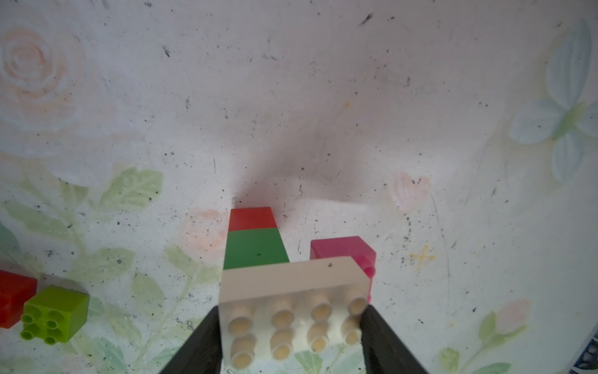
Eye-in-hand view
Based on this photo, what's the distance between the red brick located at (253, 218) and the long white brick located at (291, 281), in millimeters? About 75 millimeters.
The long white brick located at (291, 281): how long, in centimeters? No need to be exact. About 6 centimeters.
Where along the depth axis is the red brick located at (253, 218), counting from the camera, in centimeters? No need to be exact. About 15 centimeters.
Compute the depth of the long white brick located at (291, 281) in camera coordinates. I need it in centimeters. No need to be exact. About 9 centimeters.
